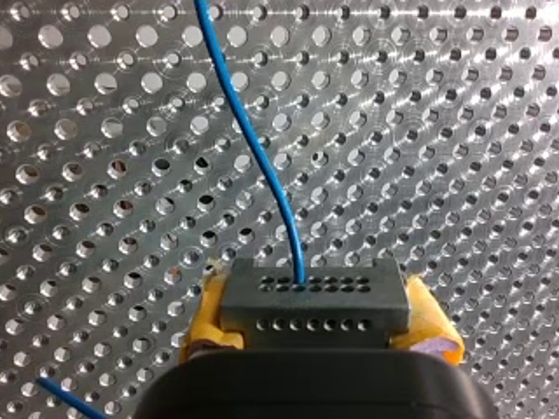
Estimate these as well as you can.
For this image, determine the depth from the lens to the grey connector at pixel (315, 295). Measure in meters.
Approximately 0.116 meters
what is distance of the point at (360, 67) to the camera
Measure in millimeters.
Approximately 261 millimeters
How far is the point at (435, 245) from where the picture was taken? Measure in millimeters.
Approximately 305 millimeters
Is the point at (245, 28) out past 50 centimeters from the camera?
No
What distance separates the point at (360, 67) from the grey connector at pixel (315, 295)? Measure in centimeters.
Approximately 17.4 centimeters
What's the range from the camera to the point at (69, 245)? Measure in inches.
Approximately 10.5 inches
